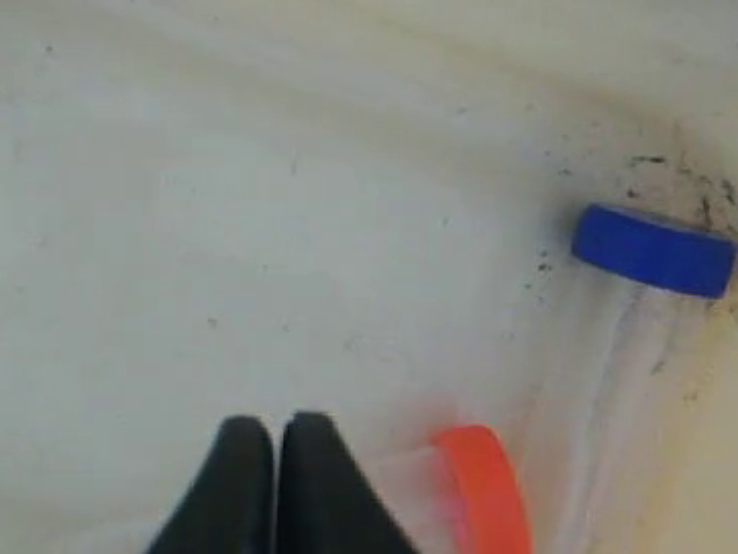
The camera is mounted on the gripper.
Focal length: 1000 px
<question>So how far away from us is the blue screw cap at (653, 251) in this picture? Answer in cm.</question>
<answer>About 24 cm from the camera.</answer>
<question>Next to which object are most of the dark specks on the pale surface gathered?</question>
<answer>Most of the dark specks are gathered next to the blue cap.</answer>
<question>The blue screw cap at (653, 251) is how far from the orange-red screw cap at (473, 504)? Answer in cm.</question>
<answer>I get 7 cm.</answer>
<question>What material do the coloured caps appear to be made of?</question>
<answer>The coloured caps appear to be made of plastic.</answer>
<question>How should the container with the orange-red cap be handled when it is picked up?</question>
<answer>It should be gripped gently but securely around its body, without squeezing hard enough to deform it.</answer>
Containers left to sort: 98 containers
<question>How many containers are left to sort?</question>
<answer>98 containers</answer>
